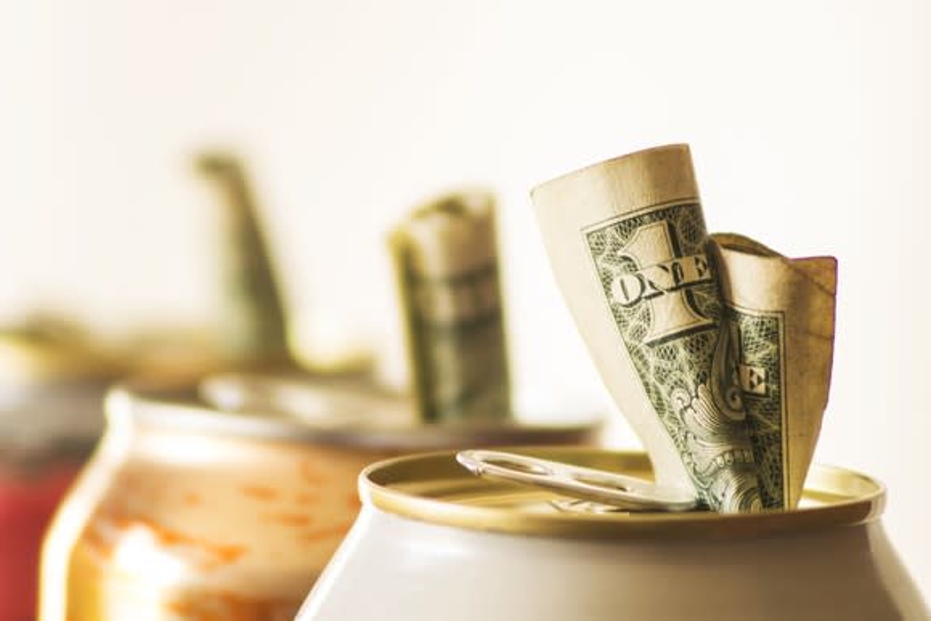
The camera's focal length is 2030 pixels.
Give me the longest visible dimension of the can lid located at [572, 519]. Use centimetres. Number only. -> 5.2
Looking at this picture, how long is the pull tab located at [578, 480]? Use centimetres. Number only. -> 2.6
How far off is the pull tab located at [578, 480] from whoever took this picture? Use centimetres. Number only. -> 21.7
Compute the norm of the vector from the pull tab located at [578, 480] to the rolled dollar bill located at [654, 315]. Use centimetres. Number only. -> 2.0
